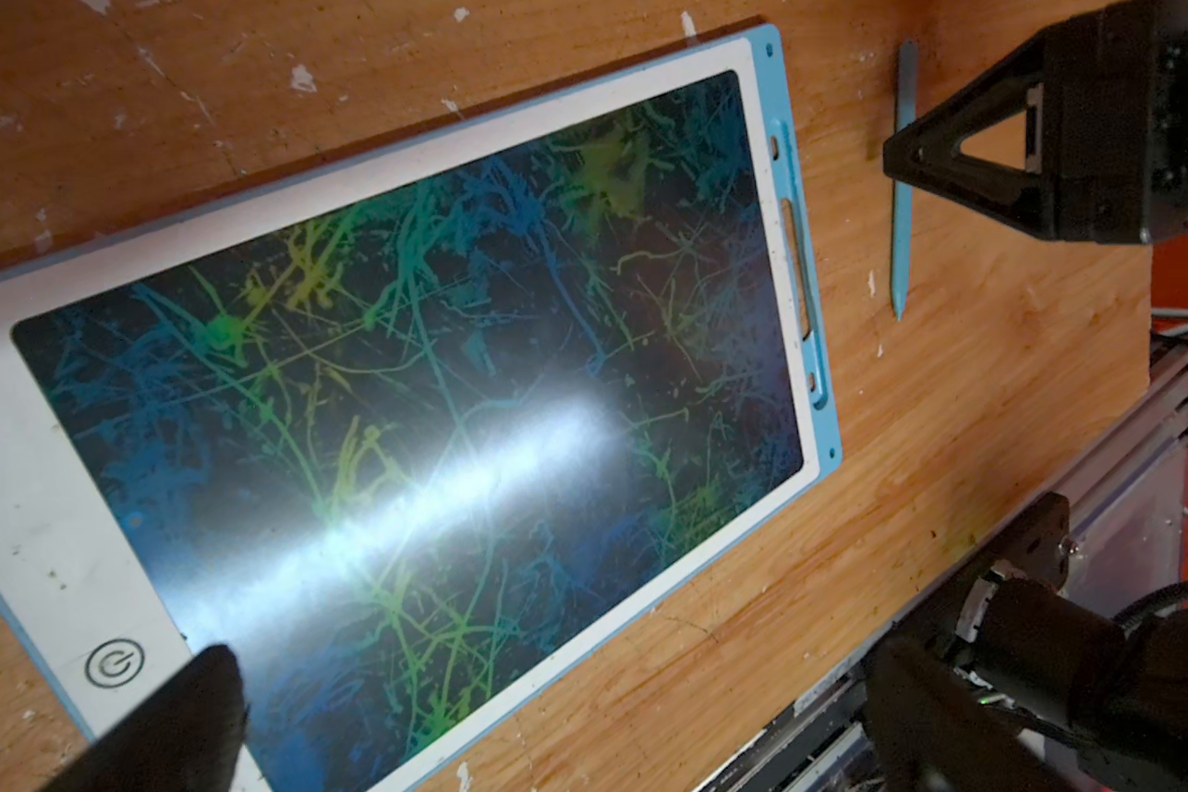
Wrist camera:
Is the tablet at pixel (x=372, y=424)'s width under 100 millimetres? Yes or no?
No

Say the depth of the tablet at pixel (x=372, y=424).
The tablet at pixel (x=372, y=424) sits about 189 millimetres away.

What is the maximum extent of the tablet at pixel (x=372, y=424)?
That's around 293 millimetres.

